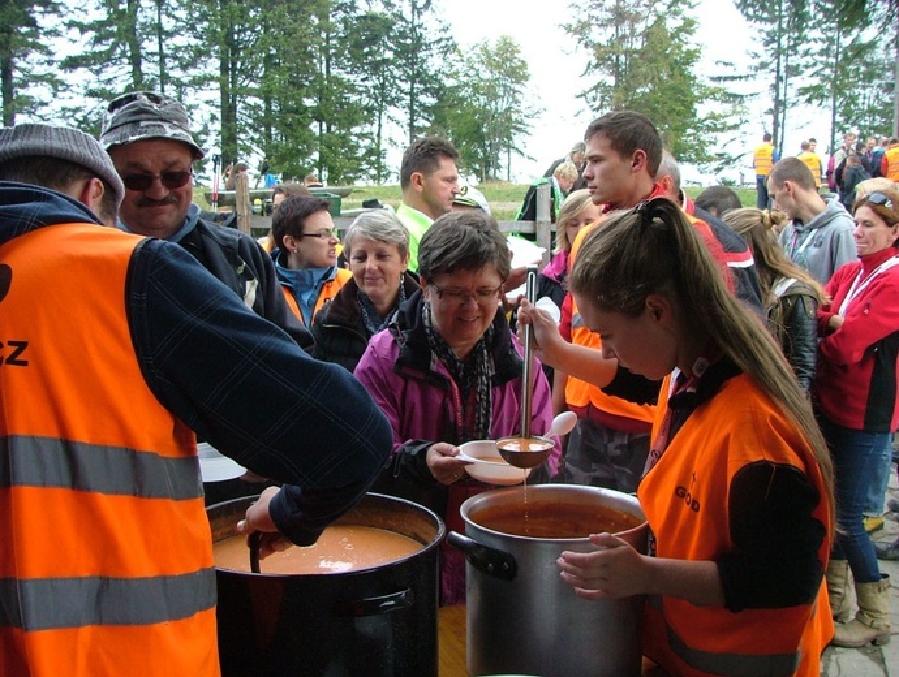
Is the large metal cooking pot at [537, 591]'s width bigger than 0.75 m? Yes or no?
=> No
What is the true length of the metal ladle at [525, 443], not its size in pixels? A rough figure will do.
=> Approximately 0.4 m
Taking depth into account, what's the distance between the large metal cooking pot at [537, 591] and the scarf at [467, 379]? A rough figure will do.
=> Approximately 0.8 m
closest to cam between the large metal cooking pot at [537, 591] and the eyeglasses at [163, 180]?
=> The large metal cooking pot
